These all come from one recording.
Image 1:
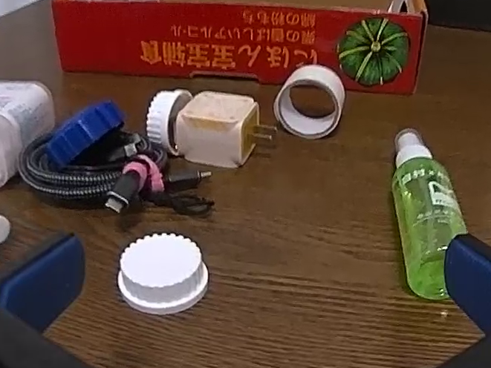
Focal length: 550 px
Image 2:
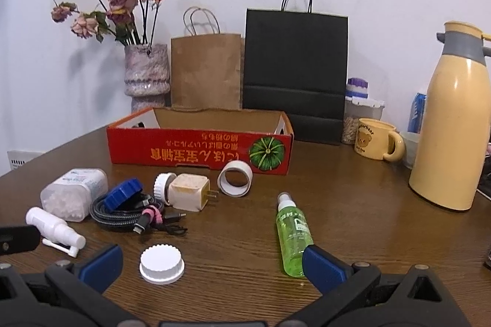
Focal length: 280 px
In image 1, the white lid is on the left.
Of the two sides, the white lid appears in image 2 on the left.
